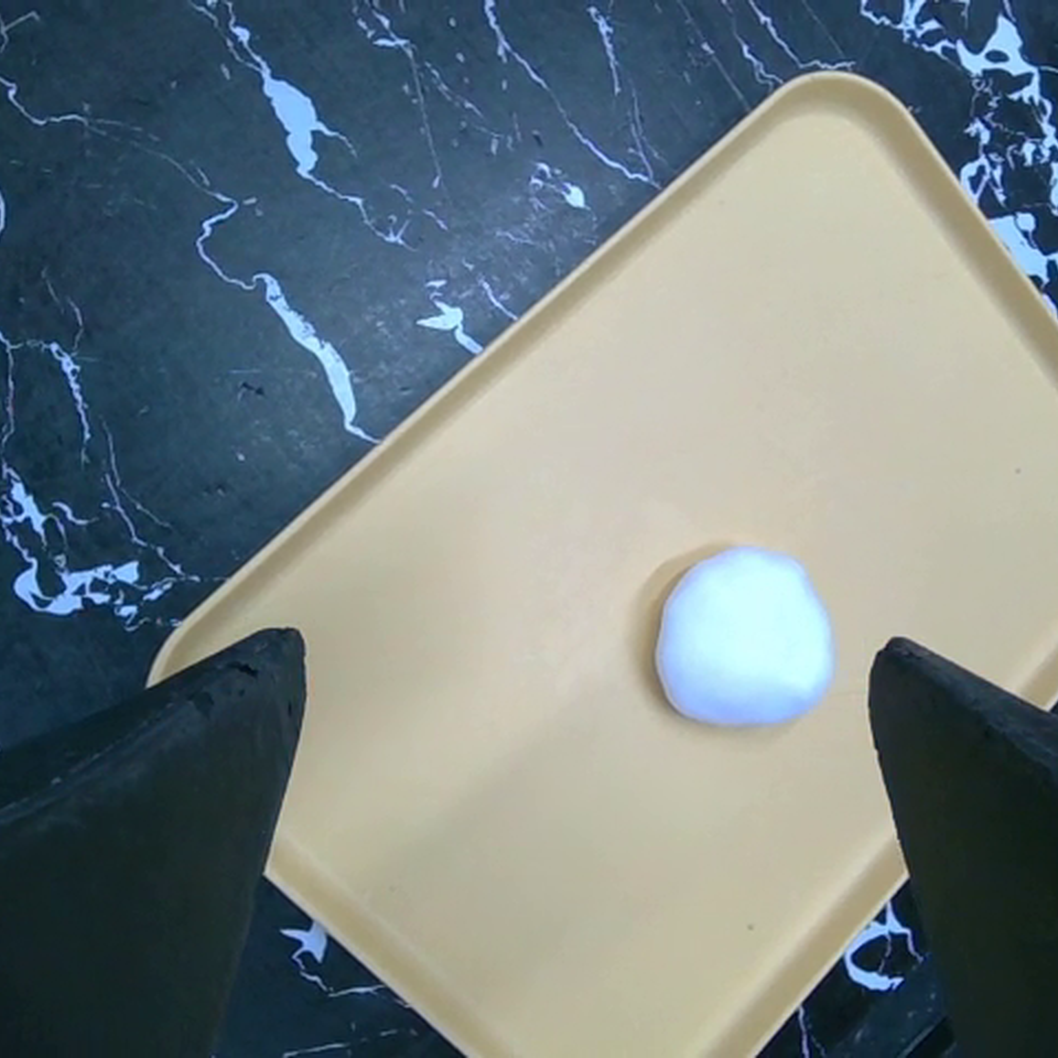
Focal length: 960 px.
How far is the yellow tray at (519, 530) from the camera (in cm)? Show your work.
Actual span ≈ 31.3 cm
Edge pixels: (347, 947), (1053, 311)
Span in pixels = √((1053 − 347)² + (947 − 311)²) = 950 px
Distance from the camera = focal length × actual span / span in pixels = 960 × 31.3 / 950 = 31.6 cm
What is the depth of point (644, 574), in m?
0.302
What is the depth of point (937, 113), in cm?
33.3
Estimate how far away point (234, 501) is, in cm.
27.1
